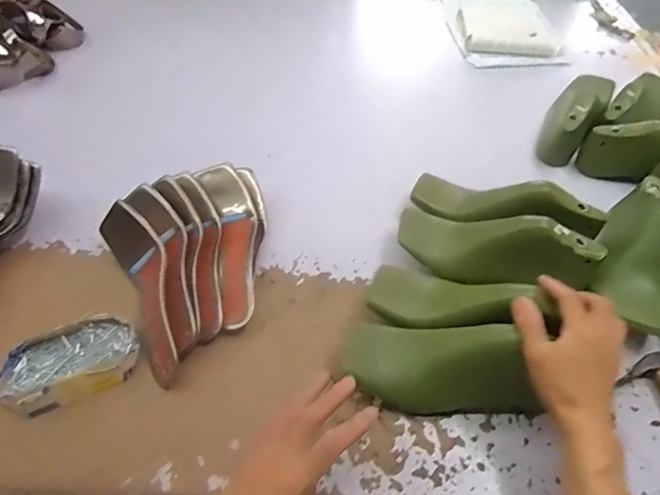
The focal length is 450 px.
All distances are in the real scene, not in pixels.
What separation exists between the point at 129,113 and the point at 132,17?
0.24 metres

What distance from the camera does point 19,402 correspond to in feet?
1.44

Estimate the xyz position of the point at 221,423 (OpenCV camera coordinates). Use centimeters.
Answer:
(-11.8, 19.1, 49.2)

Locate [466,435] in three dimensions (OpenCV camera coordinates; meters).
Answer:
(0.136, 0.187, 0.453)

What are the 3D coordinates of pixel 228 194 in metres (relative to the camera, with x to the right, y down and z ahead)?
(-0.140, -0.073, 0.624)

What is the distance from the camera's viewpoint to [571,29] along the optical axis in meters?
1.01

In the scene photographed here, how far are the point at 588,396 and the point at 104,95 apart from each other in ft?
3.96

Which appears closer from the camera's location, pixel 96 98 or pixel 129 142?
pixel 96 98

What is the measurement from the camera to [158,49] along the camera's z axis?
1.14 metres

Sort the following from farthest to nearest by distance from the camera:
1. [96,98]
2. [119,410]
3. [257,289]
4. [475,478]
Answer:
1. [96,98]
2. [257,289]
3. [119,410]
4. [475,478]

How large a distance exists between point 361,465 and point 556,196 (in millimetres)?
385

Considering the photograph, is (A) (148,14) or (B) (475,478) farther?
(A) (148,14)

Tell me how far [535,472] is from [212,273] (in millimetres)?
400

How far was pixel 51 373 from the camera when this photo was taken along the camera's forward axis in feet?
1.55

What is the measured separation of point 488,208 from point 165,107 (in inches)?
39.01

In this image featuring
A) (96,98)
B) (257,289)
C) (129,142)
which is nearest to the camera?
(257,289)

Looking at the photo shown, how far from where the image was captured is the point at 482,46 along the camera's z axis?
3.086 feet

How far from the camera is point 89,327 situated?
0.50 metres

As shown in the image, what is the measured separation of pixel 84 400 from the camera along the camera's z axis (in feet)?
1.53

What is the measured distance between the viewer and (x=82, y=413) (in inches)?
18.35

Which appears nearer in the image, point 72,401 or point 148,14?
point 72,401

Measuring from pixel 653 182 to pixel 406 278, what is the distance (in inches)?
14.72

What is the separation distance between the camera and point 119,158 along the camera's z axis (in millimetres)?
1271
